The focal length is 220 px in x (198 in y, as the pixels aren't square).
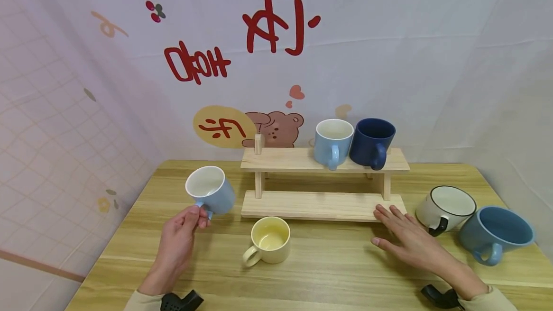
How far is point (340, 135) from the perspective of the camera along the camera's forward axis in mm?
492

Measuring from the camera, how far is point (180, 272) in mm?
375

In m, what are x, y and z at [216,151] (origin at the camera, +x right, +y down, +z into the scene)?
(-0.190, -0.013, 0.709)

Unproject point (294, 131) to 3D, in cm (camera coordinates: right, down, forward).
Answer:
(5.2, -7.7, 63.4)

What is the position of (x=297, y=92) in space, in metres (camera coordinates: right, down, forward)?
(0.050, -0.169, 0.540)

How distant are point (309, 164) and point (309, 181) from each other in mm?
133

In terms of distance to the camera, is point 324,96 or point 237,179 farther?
point 237,179

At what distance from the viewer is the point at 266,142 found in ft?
2.20

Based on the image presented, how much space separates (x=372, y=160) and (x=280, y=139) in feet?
0.90

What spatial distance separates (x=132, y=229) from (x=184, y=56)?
0.49 meters

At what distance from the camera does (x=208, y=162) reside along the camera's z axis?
0.75 metres

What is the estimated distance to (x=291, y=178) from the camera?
2.148 ft

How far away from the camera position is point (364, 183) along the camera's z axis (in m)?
0.65

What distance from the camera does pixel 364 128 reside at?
18.60 inches

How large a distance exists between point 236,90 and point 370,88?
32.4cm

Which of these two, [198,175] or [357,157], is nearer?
[198,175]

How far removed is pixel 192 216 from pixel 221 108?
1.045 ft

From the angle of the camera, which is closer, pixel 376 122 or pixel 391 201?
pixel 376 122

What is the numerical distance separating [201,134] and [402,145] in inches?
23.42

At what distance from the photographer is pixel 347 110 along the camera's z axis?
58.3 cm

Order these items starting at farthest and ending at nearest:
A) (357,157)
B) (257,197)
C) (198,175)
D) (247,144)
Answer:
(247,144) → (257,197) → (357,157) → (198,175)

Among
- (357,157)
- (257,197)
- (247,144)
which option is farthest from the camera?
(247,144)

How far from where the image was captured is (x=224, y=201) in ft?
1.56
